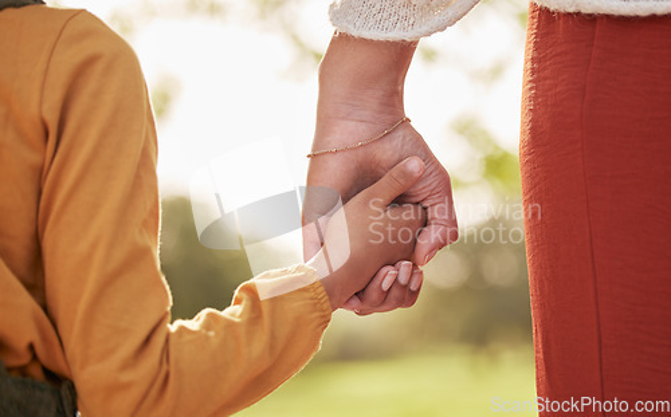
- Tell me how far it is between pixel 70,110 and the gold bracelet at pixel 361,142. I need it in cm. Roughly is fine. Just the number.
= 23
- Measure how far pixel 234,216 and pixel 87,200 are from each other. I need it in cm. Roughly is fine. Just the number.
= 21
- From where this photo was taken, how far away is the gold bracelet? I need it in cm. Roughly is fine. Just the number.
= 77
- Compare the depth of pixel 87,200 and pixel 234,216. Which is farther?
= pixel 234,216
